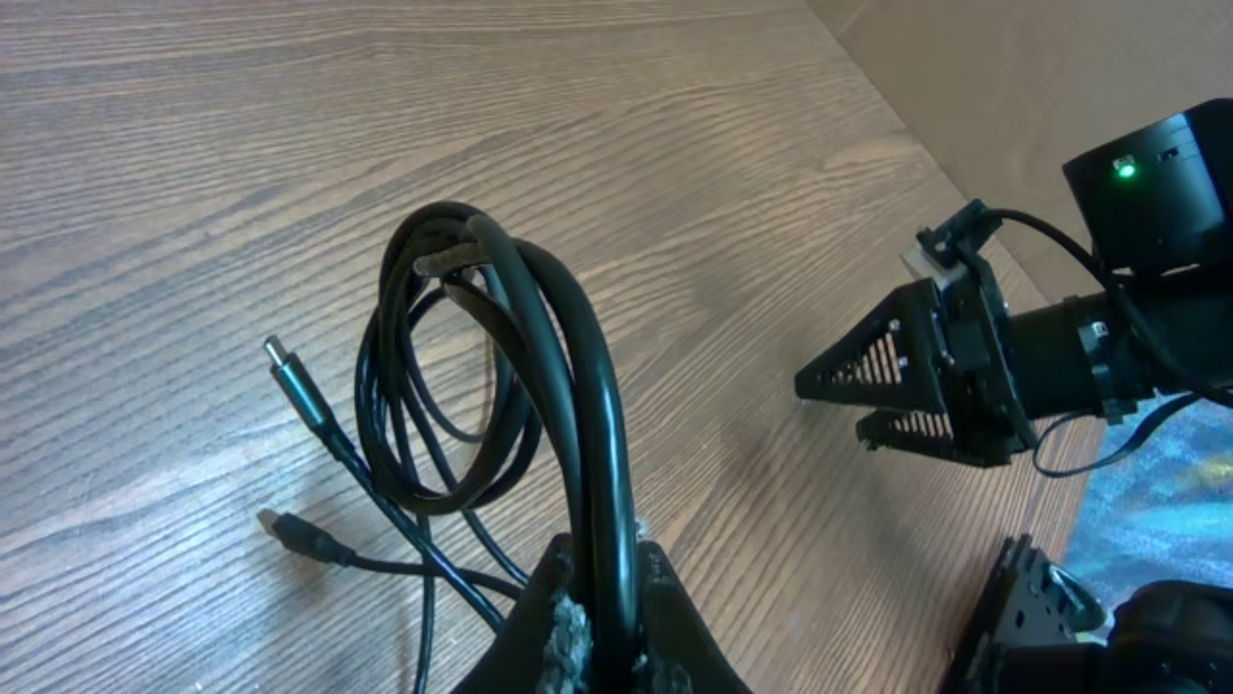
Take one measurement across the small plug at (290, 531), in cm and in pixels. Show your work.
Physical span ~ 4.4 cm
Opposite edges: (258, 515), (349, 561)
Span in the image = sqrt((349 - 258)**2 + (561 - 515)**2) = 102 px
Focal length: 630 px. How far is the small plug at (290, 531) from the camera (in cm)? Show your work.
Depth = focal length * physical span / span in the image = 630 * 4.4 / 102 = 27.2 cm
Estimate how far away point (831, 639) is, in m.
0.393
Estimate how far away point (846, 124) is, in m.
0.732
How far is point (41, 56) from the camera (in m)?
0.314
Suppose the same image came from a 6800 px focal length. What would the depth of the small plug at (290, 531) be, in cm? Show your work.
Depth = focal length * physical span / span in the image = 6800 * 4.4 / 102 = 293.3 cm
